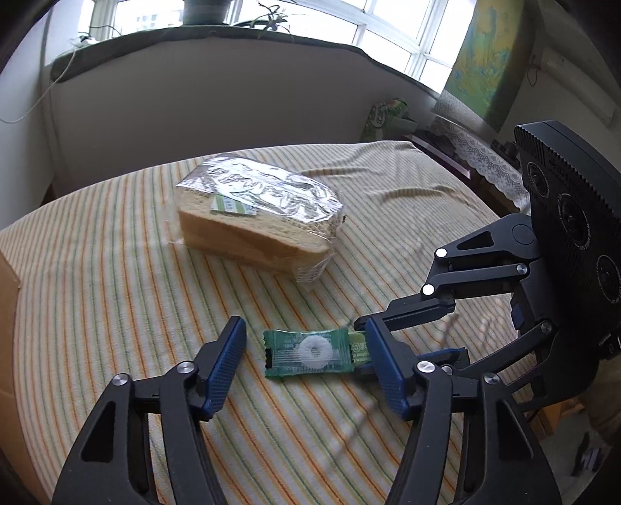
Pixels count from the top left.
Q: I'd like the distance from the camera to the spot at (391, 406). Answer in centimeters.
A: It's about 7 cm away.
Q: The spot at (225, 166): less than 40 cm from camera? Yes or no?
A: yes
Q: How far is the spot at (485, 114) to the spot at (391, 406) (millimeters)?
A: That's roughly 2014 mm.
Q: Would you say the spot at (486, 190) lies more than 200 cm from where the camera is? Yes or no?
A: no
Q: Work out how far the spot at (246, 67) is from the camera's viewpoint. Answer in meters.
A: 0.46 m or so.
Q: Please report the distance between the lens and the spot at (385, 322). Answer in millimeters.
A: 124 mm from the camera.
